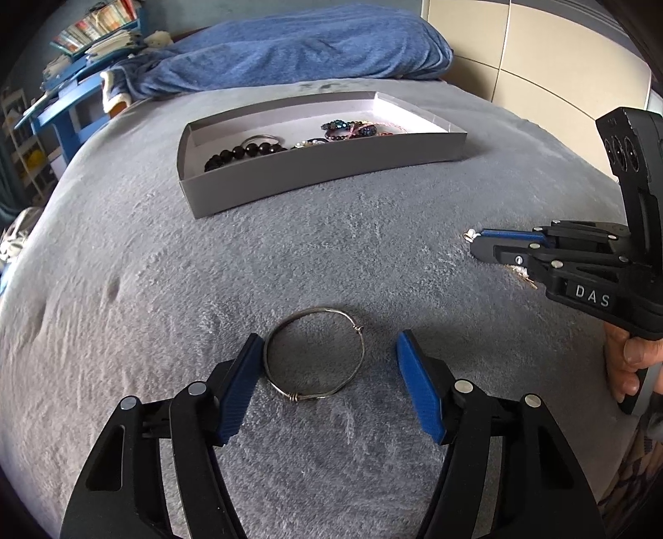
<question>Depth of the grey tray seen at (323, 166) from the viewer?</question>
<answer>19.1 centimetres</answer>
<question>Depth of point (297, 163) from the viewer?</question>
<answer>17.8 centimetres</answer>
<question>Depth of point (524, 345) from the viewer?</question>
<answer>11.2 centimetres</answer>
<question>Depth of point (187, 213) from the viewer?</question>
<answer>18.2 centimetres</answer>
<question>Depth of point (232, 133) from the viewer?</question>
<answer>28.9 centimetres</answer>
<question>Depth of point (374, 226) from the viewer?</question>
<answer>17.2 centimetres</answer>
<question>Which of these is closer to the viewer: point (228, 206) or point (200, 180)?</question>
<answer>Point (200, 180)</answer>
